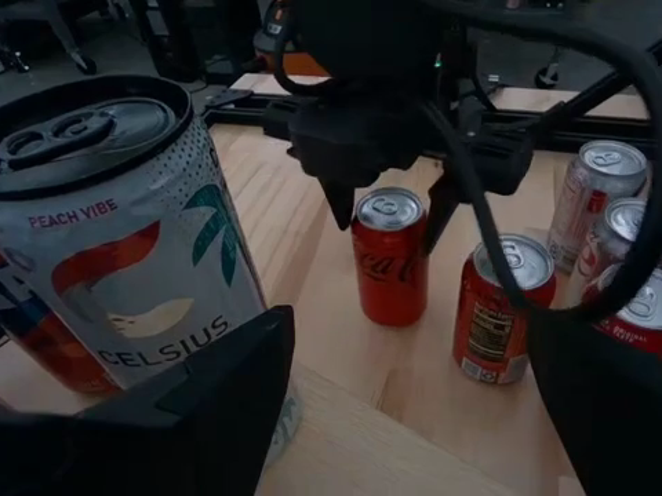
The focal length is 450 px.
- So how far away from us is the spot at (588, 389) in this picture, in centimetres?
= 7.7
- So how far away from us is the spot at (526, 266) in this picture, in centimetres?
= 29.0
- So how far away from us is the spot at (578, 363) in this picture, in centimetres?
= 8.0
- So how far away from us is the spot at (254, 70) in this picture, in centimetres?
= 224.1
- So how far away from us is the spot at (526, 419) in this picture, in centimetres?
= 33.8
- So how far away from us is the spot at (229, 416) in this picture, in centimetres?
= 7.2
